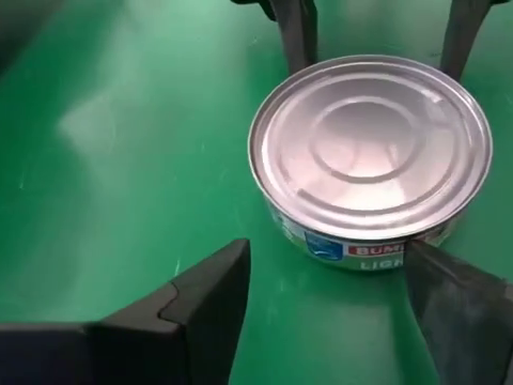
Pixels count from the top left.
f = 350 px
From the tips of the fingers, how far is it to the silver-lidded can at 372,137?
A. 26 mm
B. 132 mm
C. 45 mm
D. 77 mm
C. 45 mm
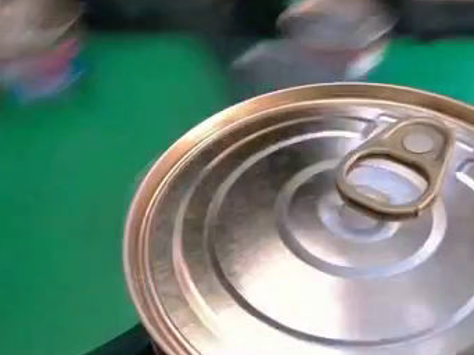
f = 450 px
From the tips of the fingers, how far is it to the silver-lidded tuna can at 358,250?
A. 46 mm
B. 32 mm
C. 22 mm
B. 32 mm
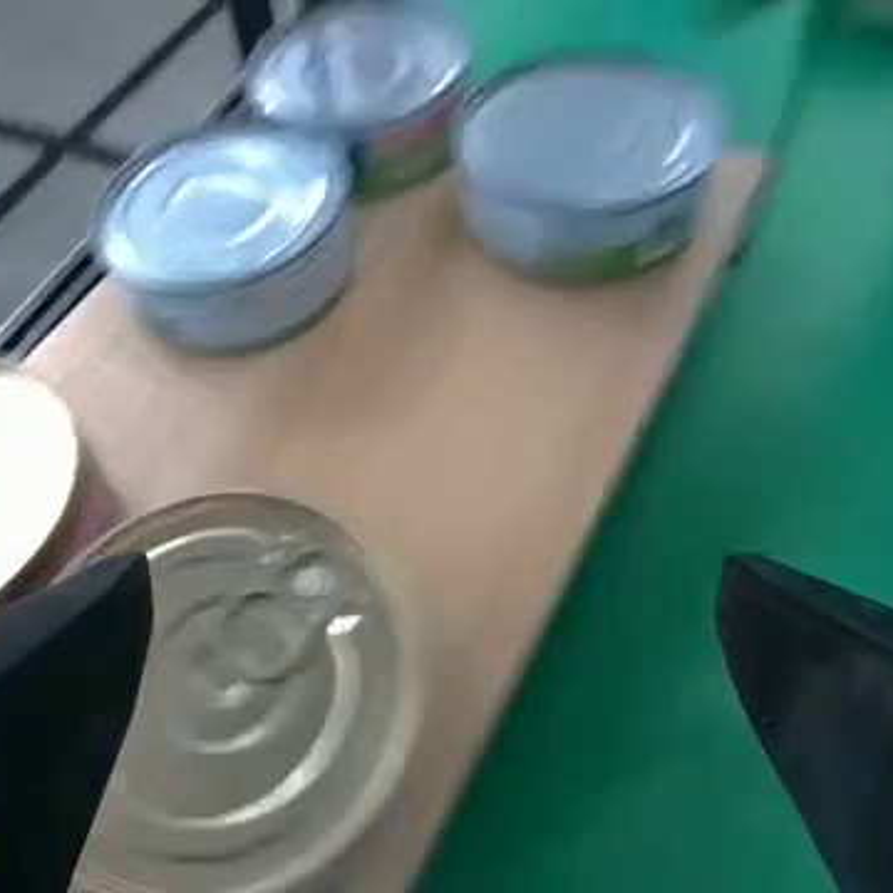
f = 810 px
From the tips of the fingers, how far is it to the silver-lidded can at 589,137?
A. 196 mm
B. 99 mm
A. 196 mm
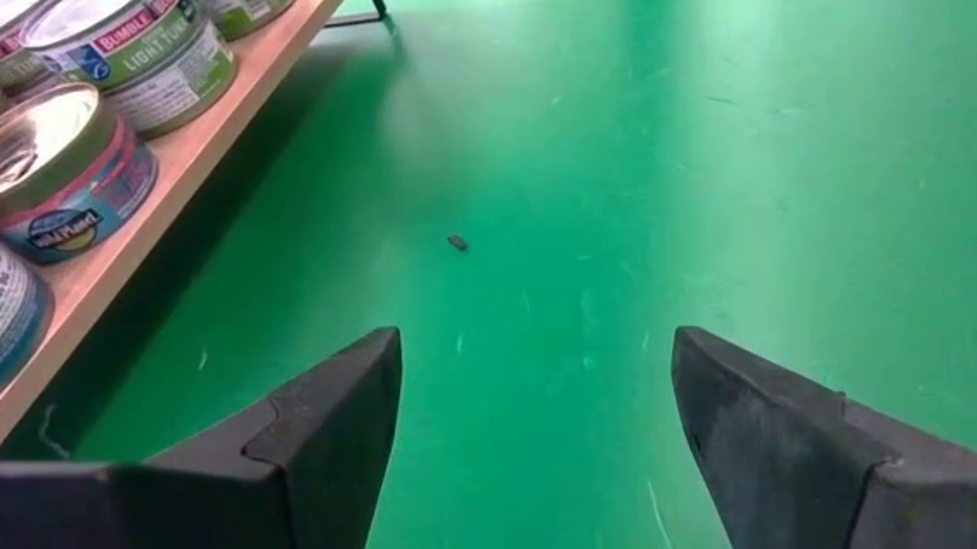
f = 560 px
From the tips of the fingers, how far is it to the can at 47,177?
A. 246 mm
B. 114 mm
A. 246 mm
